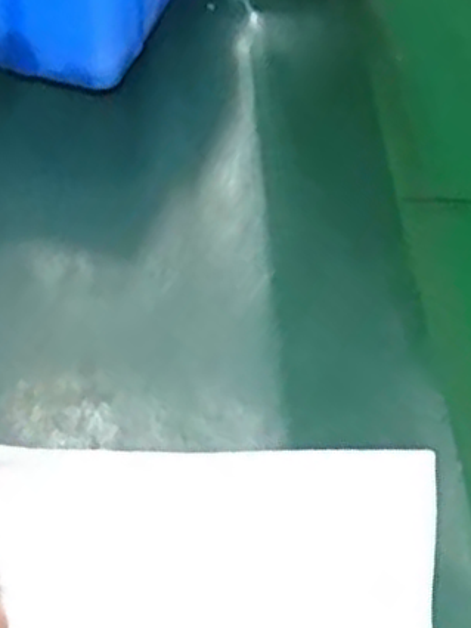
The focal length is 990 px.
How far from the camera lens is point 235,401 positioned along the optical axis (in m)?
0.27

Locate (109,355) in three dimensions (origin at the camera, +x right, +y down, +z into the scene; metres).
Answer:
(-0.035, 0.011, 0.274)

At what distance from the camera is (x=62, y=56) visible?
29.7 cm

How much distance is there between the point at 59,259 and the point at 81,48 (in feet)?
0.21

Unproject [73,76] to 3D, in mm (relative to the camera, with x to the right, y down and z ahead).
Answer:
(-50, -73, 302)

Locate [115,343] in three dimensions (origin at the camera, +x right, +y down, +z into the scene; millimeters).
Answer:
(-33, 8, 274)

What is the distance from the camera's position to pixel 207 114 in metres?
0.30

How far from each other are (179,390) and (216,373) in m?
0.01

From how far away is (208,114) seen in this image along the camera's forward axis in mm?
305

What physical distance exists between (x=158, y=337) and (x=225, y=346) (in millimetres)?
18

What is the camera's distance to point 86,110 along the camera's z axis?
30.3 cm

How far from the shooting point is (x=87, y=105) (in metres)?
0.30

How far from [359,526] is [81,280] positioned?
11.1 cm

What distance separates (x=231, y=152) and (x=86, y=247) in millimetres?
53

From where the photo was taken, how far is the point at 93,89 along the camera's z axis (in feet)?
0.99

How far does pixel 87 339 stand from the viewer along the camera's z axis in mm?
274

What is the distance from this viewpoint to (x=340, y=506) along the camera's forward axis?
0.21m

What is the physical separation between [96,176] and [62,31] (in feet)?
0.14
